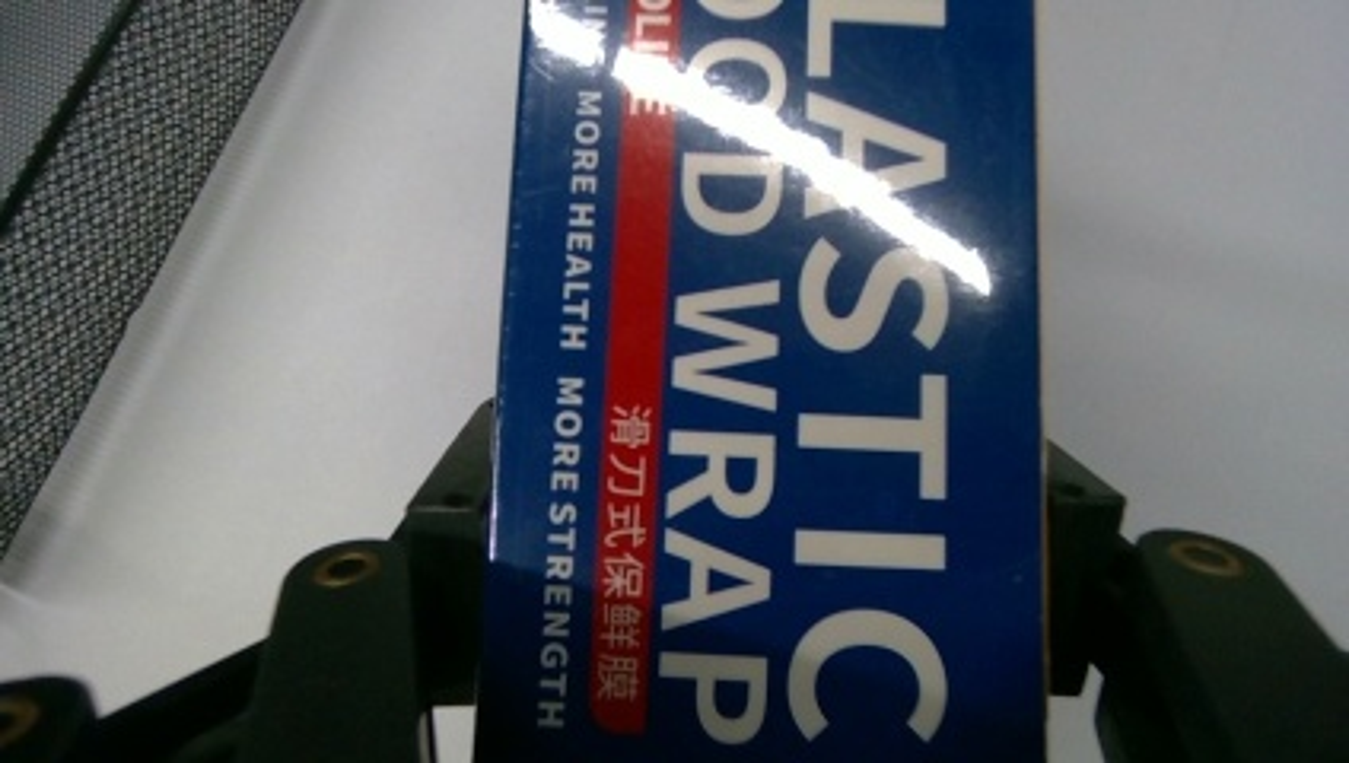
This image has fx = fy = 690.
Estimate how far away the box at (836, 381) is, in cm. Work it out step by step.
True span ~ 4.8 cm
Edge pixels: (501, 381), (1038, 381)
Span in the image = 1038 - 501 = 537 px
Depth = focal length * true span / span in the image = 690 * 4.8 / 537 = 6.2 cm
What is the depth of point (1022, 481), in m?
0.06
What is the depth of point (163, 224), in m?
0.23
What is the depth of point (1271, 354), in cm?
18.6
